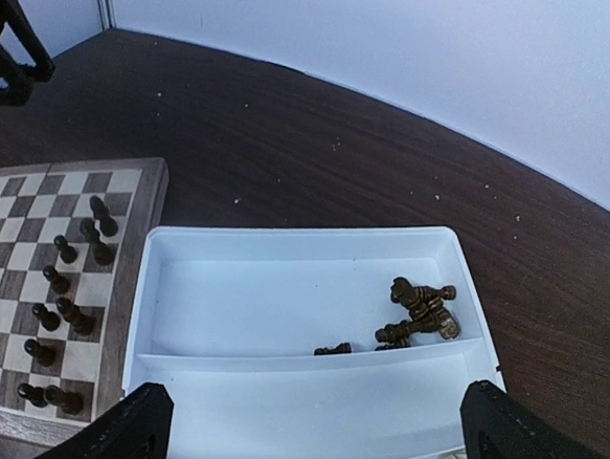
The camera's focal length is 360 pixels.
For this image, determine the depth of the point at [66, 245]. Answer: 0.256m
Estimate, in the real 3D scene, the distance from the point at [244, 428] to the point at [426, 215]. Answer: 0.279m
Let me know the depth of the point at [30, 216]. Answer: 0.287m
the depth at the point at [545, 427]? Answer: 0.061m
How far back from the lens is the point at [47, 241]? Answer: 0.274m
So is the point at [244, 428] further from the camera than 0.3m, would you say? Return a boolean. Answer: False
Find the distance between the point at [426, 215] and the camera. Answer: 0.374m
